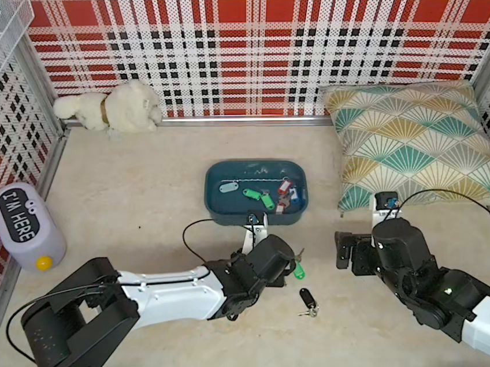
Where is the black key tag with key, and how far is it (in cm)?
(307, 298), 90.2 cm
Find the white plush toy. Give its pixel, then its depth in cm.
(130, 108), 112.9 cm
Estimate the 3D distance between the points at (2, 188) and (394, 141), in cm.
90.6
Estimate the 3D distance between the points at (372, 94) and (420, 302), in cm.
63.0
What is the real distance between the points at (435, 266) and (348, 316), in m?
0.316
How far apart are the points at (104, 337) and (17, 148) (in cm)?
78.6
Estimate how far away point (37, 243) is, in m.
0.881
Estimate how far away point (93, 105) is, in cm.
116.6
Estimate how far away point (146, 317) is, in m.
0.494
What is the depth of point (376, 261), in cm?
69.4
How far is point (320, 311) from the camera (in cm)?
89.2
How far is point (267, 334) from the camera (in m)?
0.855
